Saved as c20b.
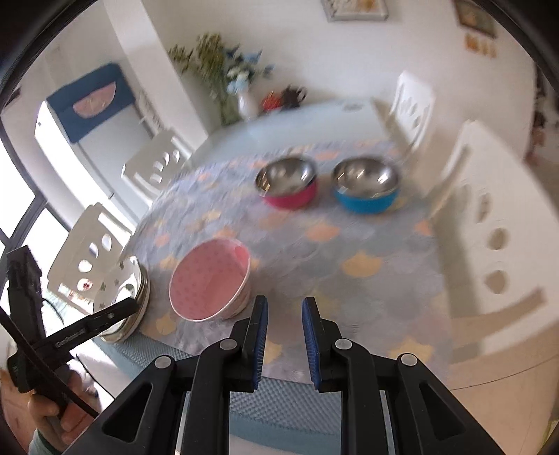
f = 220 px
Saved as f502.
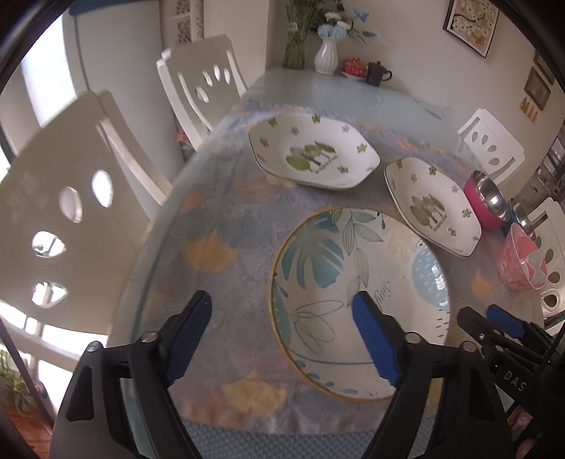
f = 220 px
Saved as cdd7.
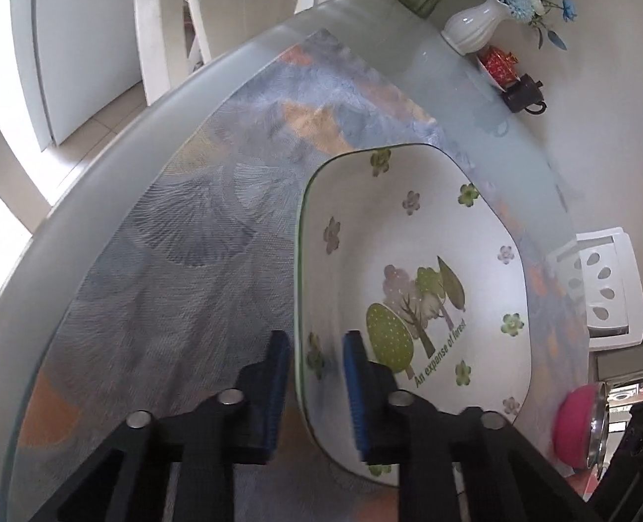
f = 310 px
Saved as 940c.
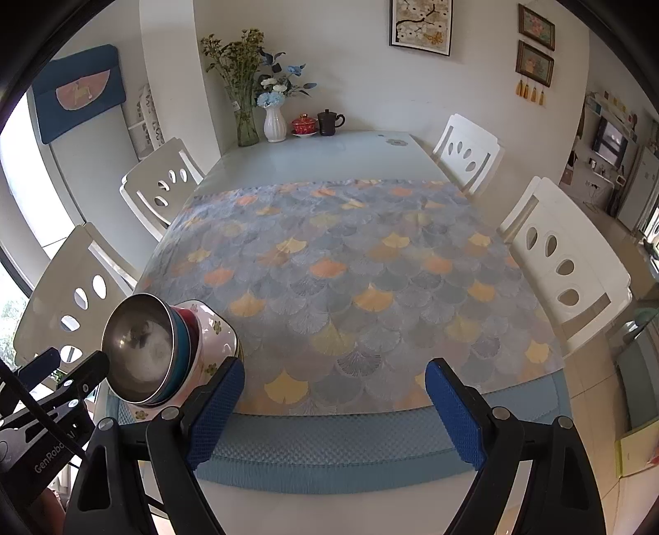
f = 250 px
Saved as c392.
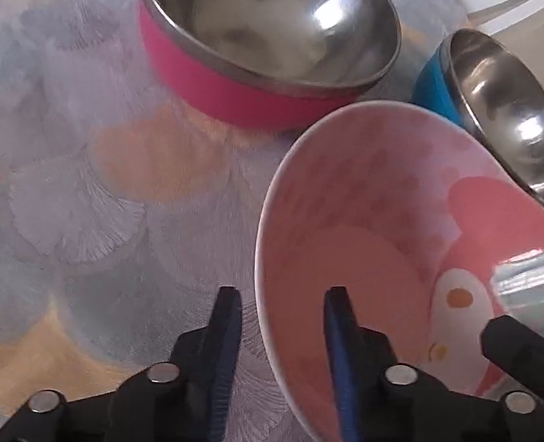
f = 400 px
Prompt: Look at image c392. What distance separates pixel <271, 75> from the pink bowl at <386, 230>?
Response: approximately 0.096 m

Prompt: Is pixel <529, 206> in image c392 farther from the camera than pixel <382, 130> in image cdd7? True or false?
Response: false

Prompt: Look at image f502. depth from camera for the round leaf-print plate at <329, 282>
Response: approximately 0.212 m

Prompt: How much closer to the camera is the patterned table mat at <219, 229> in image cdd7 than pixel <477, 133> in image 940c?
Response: 0.480 m

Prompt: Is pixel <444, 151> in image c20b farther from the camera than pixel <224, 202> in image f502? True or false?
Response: true

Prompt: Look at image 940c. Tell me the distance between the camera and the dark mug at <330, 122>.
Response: approximately 0.866 m

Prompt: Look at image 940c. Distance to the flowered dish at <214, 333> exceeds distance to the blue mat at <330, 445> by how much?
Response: approximately 0.054 m

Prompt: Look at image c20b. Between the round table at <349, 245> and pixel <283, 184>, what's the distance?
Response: approximately 0.188 m

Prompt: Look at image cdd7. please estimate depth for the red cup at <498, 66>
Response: approximately 0.496 m

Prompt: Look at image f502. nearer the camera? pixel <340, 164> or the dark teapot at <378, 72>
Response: pixel <340, 164>

